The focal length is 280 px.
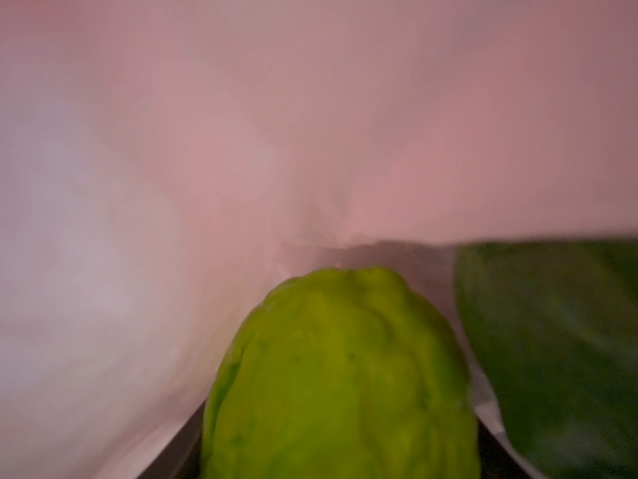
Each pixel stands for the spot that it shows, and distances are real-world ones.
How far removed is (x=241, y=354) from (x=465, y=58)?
0.110 metres

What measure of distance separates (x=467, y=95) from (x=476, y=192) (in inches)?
1.22

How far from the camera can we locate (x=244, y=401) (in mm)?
63

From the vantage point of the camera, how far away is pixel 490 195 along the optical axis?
8.8 centimetres

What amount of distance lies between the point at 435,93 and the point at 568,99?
0.038 metres

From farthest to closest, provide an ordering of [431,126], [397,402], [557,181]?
[431,126] > [557,181] > [397,402]

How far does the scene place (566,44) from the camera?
7.5 cm

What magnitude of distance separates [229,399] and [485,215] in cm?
9.0

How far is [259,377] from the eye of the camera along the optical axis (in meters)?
0.063

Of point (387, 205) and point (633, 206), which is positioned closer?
point (633, 206)

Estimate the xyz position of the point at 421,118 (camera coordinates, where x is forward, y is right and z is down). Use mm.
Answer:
(101, 38, -42)

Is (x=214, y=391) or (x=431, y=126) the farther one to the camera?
(x=431, y=126)

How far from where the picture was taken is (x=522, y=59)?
0.082 metres

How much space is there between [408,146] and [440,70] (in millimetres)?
26

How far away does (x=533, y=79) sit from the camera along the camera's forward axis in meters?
0.080

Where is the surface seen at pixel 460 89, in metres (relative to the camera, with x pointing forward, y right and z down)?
(0.092, 0.049, -0.048)

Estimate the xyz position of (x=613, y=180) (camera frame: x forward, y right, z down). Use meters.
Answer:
(0.072, 0.079, -0.015)

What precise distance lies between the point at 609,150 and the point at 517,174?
2.1 cm

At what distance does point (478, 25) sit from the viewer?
88mm

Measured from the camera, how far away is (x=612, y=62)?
0.230ft

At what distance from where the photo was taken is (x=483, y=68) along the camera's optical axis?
0.088m

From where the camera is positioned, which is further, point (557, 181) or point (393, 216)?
point (393, 216)

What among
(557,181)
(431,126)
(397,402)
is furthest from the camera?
(431,126)
